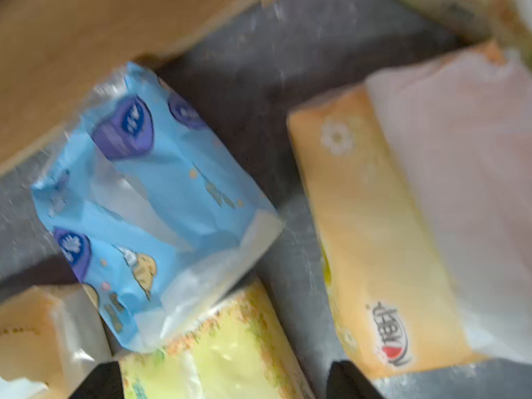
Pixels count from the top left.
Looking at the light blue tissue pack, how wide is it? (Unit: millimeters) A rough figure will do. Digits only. 108
